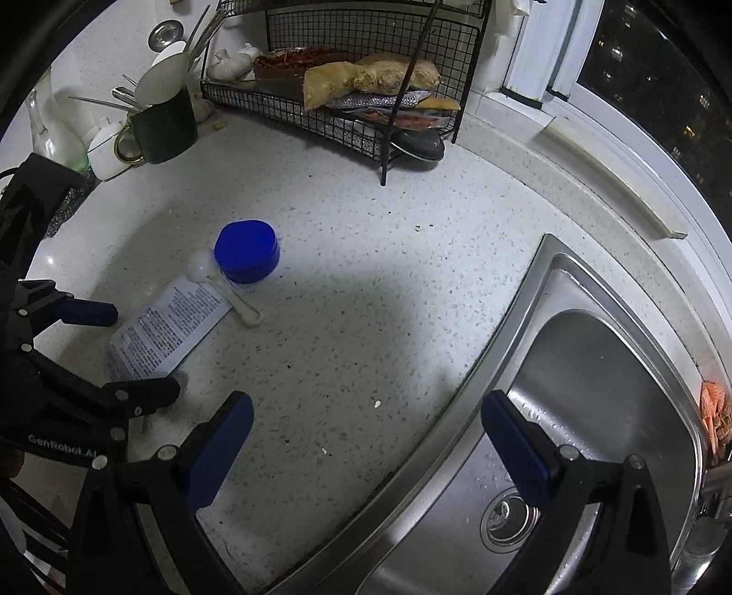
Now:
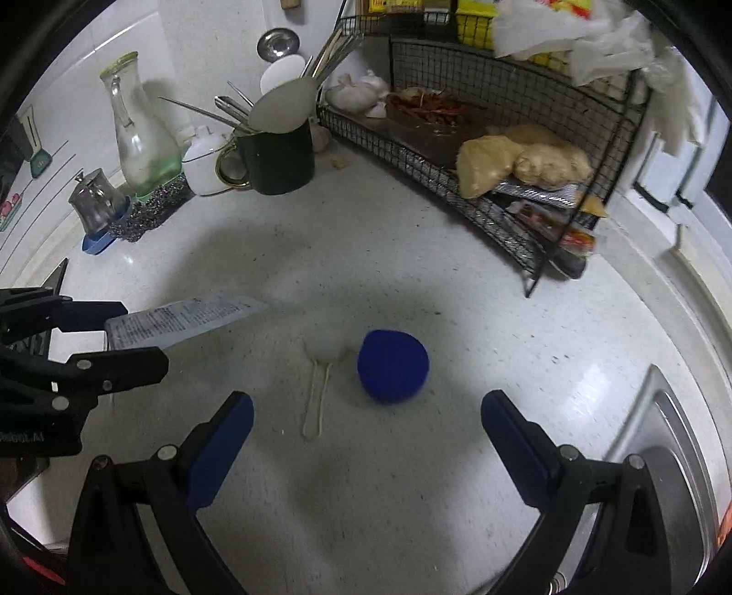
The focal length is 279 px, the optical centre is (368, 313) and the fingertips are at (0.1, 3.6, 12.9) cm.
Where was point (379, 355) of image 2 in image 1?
[232, 240]
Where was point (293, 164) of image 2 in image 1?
[176, 131]
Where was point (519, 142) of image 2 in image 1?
[362, 64]
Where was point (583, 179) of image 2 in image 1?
[431, 84]
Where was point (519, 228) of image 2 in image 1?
[365, 127]
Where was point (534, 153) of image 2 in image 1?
[372, 66]
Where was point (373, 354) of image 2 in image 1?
[227, 241]
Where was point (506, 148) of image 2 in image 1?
[344, 68]
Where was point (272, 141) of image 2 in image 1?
[157, 115]
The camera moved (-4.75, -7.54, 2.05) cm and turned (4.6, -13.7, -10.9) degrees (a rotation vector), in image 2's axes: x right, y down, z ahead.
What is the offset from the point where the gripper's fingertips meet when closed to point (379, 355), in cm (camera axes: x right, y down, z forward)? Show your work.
In image 1: (232, 240)
Lens distortion: too large to triangulate
Depth by eye ≈ 17.6 cm
Right of the camera = (x − centre x) × depth ÷ focal length = (379 − 368) × 17.6 ÷ 279 = 0.7 cm
Down from the camera = (y − centre y) × depth ÷ focal length = (355 − 313) × 17.6 ÷ 279 = 2.6 cm
Offset = (right, down, depth) − fingertips = (0.7, 2.6, 17.6) − (0.1, 3.6, 12.9) = (0.6, -1.0, 4.7) cm
Between the fingers? no
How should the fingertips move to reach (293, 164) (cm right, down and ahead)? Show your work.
In image 1: (176, 131)
Lens distortion: too large to triangulate
Depth by eye ≈ 27.0 cm
Right of the camera ≈ -8.3 cm
Down from the camera ≈ -16.5 cm
Offset = (right, down, depth) − fingertips = (-8.3, -16.5, 27.0) − (0.1, 3.6, 12.9) = (-8.4, -20.1, 14.1) cm
Between the fingers? no
